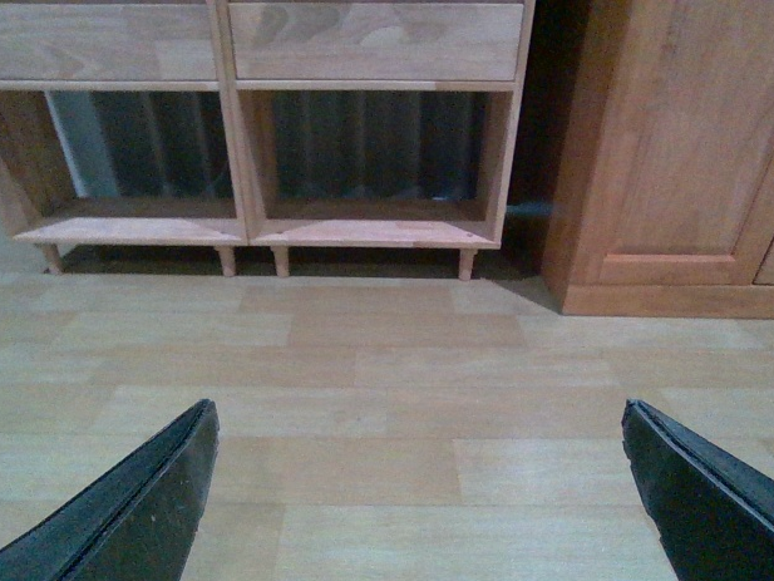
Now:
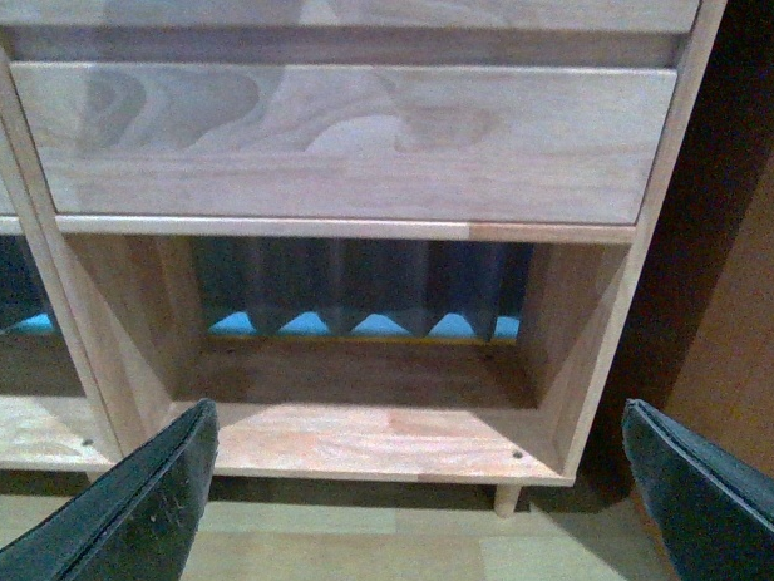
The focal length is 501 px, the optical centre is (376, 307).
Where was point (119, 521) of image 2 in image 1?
on the gripper
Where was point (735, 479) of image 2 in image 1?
on the gripper
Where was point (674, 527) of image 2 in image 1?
on the gripper
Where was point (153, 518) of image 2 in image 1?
on the gripper
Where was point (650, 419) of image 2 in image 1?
on the gripper
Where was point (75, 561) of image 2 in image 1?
on the gripper
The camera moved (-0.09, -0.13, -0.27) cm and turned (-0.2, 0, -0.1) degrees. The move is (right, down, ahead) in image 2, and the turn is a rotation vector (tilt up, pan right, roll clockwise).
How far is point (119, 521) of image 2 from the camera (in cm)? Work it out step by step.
Match in image 1: it moves with the camera, so can't triangulate
Estimated depth: about 6.9 cm
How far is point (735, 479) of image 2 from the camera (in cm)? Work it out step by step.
Match in image 1: it moves with the camera, so can't triangulate
Estimated depth: about 7.5 cm
